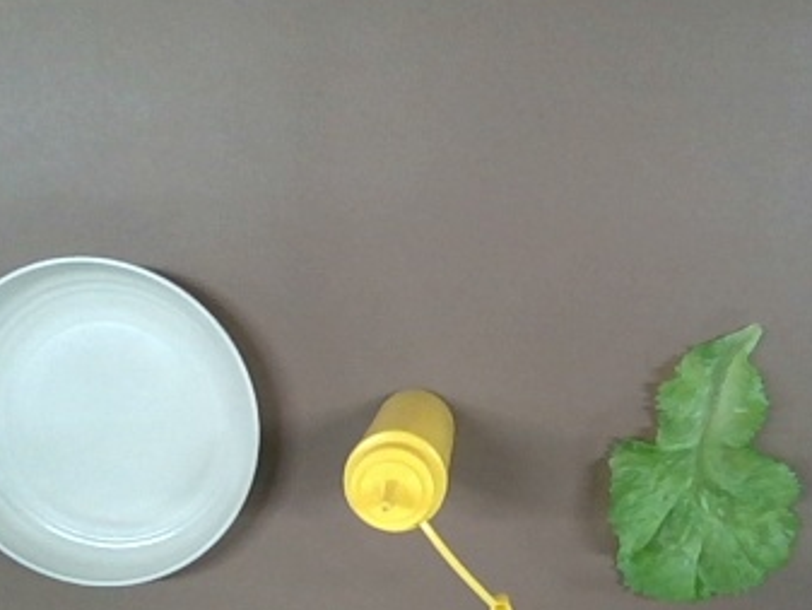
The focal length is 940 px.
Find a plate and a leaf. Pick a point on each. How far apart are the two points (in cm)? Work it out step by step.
Plate: at (90, 406), depth ≈ 56.6 cm
Leaf: at (707, 524), depth ≈ 55.0 cm
Difference across the image ≈ 37.7 cm
Depth difference = 56.6 - 55.0 = 1.6 cm
Straight-line distance = sqrt(difference across the image^2 + depth difference^2) = sqrt(37.7^2 + 1.6^2) = 37.7 cm
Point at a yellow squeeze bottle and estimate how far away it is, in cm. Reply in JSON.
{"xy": [401, 464], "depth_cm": 41.6}
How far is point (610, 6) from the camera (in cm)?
51.9
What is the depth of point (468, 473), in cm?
56.9
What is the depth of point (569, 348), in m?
0.55
